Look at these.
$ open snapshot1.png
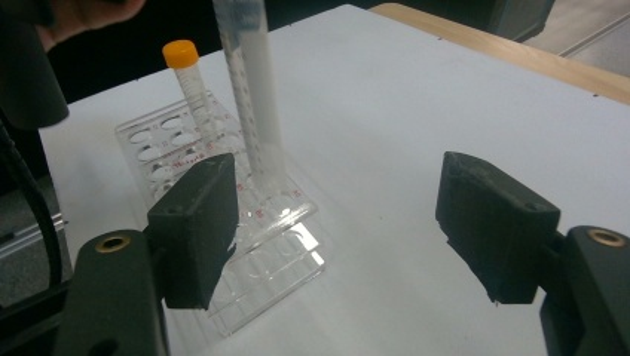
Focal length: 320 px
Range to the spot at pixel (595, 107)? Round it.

0.33 meters.

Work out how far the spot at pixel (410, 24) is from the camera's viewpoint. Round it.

0.53 meters.

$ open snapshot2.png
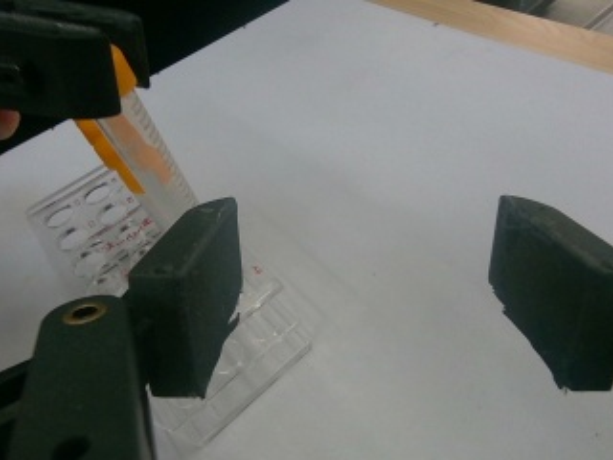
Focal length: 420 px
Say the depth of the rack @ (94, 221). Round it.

0.24 meters.

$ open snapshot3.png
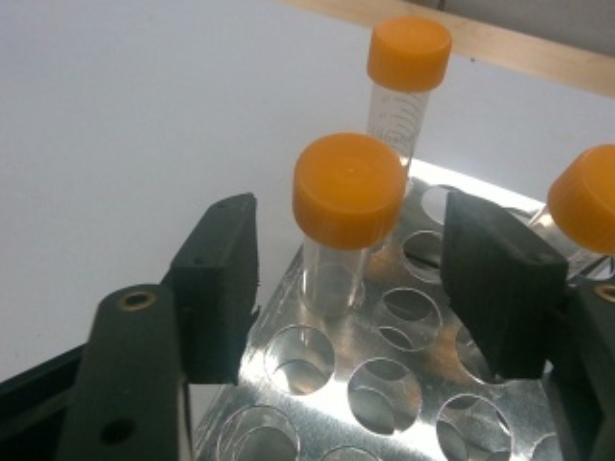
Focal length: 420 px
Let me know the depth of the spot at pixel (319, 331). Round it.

0.12 meters.

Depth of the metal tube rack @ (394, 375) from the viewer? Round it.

0.11 meters.

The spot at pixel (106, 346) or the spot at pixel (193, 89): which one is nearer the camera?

The spot at pixel (106, 346).

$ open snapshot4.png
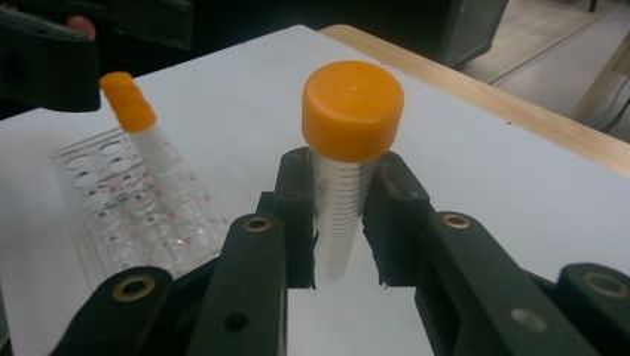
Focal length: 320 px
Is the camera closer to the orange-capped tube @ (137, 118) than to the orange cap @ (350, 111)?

No.

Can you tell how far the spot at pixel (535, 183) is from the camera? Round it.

0.32 meters.

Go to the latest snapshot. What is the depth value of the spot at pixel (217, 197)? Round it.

0.31 meters.

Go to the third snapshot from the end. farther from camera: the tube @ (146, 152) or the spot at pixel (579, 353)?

The tube @ (146, 152).

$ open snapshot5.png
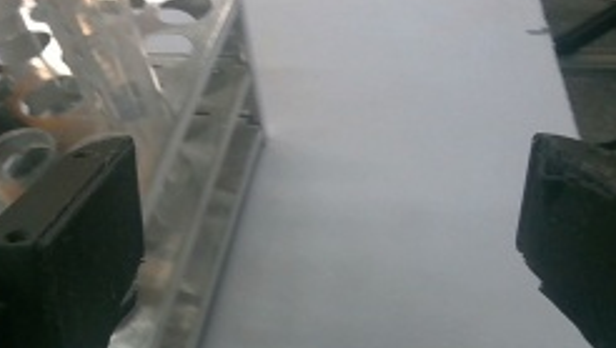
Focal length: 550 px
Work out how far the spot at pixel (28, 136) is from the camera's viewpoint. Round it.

0.14 meters.

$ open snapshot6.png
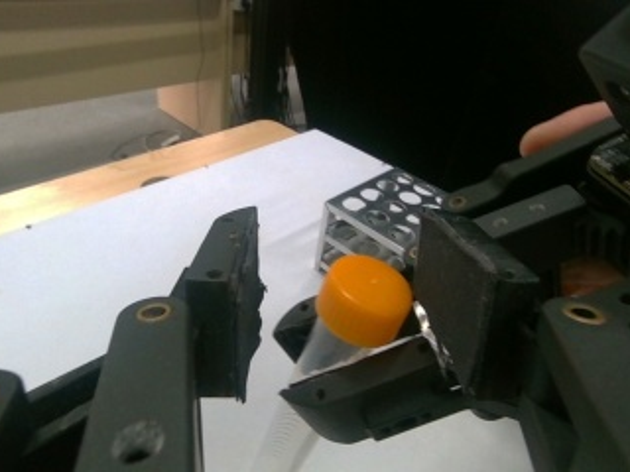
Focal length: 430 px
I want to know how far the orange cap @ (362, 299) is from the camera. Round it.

0.10 meters.

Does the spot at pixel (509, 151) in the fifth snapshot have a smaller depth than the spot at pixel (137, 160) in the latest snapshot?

Yes.

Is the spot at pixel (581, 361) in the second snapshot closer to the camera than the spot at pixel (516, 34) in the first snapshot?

Yes.

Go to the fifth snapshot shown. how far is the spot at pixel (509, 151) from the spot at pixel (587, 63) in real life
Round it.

1.36 meters.

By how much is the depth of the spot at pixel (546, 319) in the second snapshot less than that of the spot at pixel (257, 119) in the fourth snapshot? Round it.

0.31 meters.

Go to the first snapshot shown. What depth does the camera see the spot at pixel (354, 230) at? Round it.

0.25 meters.

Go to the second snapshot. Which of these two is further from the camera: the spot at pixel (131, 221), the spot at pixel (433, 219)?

The spot at pixel (433, 219).

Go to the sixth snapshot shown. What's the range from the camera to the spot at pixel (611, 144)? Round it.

0.12 meters.

